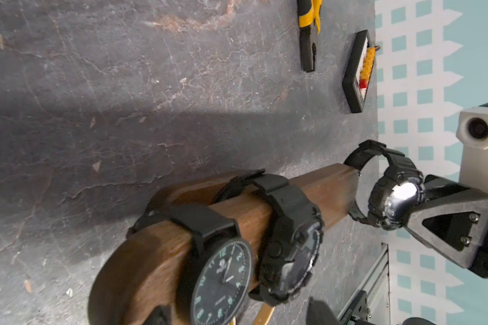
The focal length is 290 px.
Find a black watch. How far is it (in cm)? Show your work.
Pixel: (399, 193)
Endpoints: (352, 218), (405, 156)
Apparent span = √((405 - 352)² + (218 - 156)²) = 82 px
Real span ≈ 7.4 cm
Distance = focal length × real span / apparent span = 290 × 7.4 / 82 = 26.2 cm
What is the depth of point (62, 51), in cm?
15.7
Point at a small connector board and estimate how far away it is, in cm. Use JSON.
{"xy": [361, 57], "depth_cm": 51.3}
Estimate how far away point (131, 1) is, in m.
0.189
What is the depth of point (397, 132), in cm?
69.1
